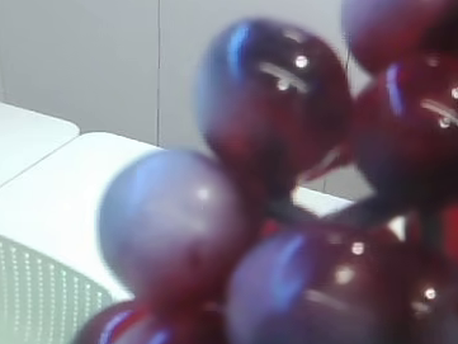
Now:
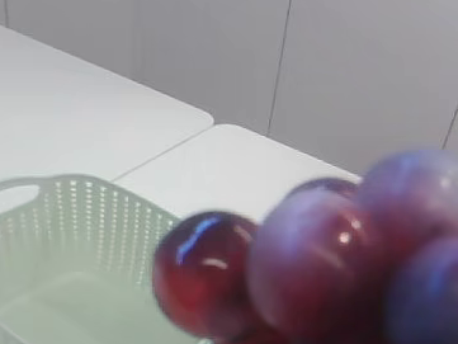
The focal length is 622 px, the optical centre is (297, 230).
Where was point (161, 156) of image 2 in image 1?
[20, 179]
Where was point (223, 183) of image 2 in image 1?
[91, 199]
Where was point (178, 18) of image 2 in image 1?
[43, 29]
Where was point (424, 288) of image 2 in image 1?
moved
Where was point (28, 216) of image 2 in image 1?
out of view
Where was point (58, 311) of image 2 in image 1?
out of view
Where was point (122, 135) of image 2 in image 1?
out of view
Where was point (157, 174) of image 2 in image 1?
[16, 199]
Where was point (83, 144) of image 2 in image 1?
out of view
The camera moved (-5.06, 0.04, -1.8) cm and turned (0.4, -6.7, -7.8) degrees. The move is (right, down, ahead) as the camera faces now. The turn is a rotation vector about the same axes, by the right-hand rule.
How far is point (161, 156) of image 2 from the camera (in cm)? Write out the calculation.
Match in image 1: (20, 179)
Lens distortion: small
With the camera's turn undone = (20, 179) rotated by (-0.4, 6.7, 7.8) degrees = (112, 155)
Shift in x = 112 - 161 = -49 px
Pixels from centre = 112 - 297 = -185 px
Depth = (focal length · move right - pixels from centre · move ahead) / shift = (622 · (-5.06) - (-185) · (-1.8)) / (-49) = (-3147.32 - 333) / (-49) = -3480.32 / (-49) = 71.0 cm
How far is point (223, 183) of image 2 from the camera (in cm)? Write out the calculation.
Match in image 1: (91, 199)
Lens distortion: small
With the camera's turn undone = (91, 199) rotated by (-0.4, 6.7, 7.8) degrees = (174, 182)
Shift in x = 174 - 223 = -49 px
Pixels from centre = 174 - 297 = -123 px
Depth = (focal length · move right - pixels from centre · move ahead) / shift = (622 · (-5.06) - (-123) · (-1.8)) / (-49) = (-3147.32 - 221.4) / (-49) = -3368.72 / (-49) = 68.7 cm
